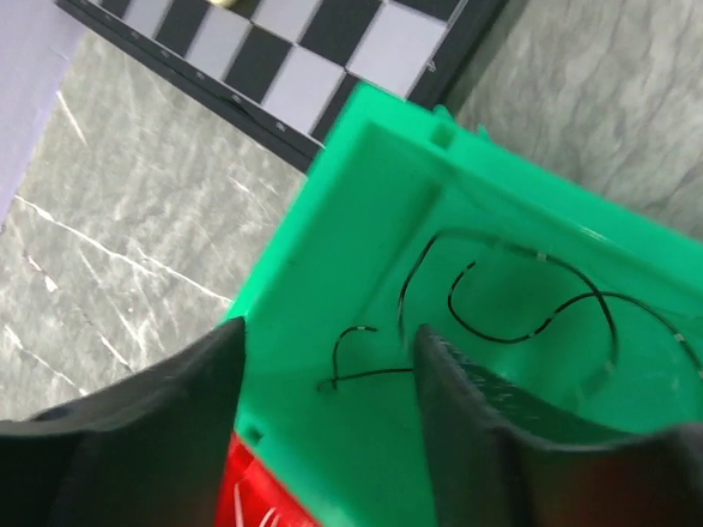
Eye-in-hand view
Please compute the straight-line distance between the spot at pixel <13, 151> and the spot at pixel <189, 471>. I need it in cm. Leave out the unit. 38.8
From where this photo was taken, how far away is the spot at pixel <13, 151>, in cm? Leave out the unit. 37.3
In three-dimensional space, how far apart are the spot at pixel <66, 341> and the spot at pixel <125, 22>, in cm? Leave out the unit. 22.3
If you measured from the camera, how much farther would the spot at pixel <66, 341> be than the spot at pixel <305, 140>, in cm? Leave out the unit. 10.2
Looking at this photo, what's the depth of the spot at pixel <125, 22>, in cm? Leave out the unit. 30.7
Guess how far the spot at pixel <467, 428> is from the lens. I need it in cm. Leave out the unit. 8.2
Let me know whether the spot at pixel <189, 471> is farther from the camera than 5 cm. Yes.
